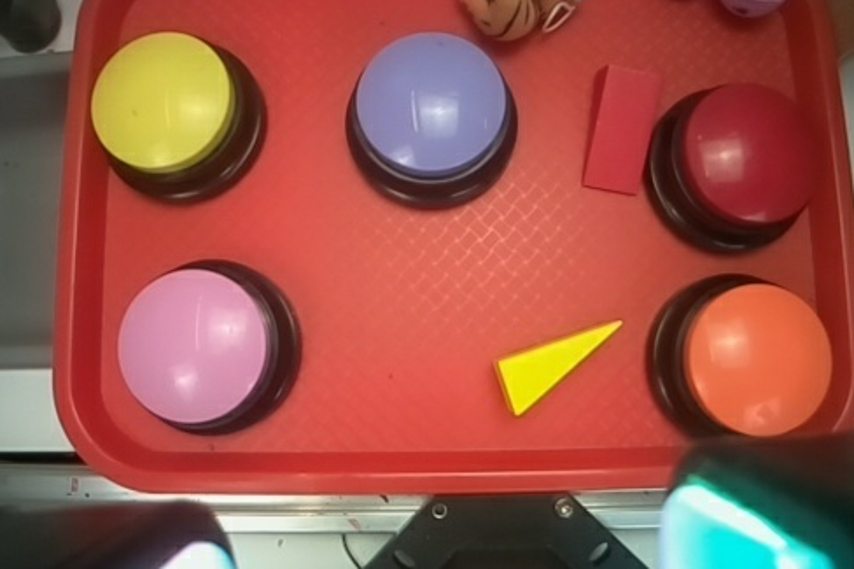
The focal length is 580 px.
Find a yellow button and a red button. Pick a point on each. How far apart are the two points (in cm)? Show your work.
Yellow button: at (163, 97), depth ~ 26.5 cm
Red button: at (751, 149), depth ~ 26.6 cm
Difference in the image plane ~ 27.9 cm
Depth difference = 26.6 - 26.5 = 0.1 cm
Total distance = sqrt(difference in the image plane**2 + depth difference**2) = sqrt(27.9**2 + 0.1**2) = 27.9 cm
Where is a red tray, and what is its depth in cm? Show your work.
Position in the image: (408, 298)
Edge pixels: (61, 211), (850, 201)
Apparent span = sqrt((850 - 61)**2 + (211 - 201)**2) = 789 px
Real span ~ 40.9 cm
Distance = focal length * real span / apparent span = 580 * 40.9 / 789 = 30.1 cm
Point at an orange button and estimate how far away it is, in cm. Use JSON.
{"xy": [758, 347], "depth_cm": 25.9}
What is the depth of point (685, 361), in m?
0.265
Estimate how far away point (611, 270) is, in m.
0.297
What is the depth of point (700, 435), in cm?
28.3
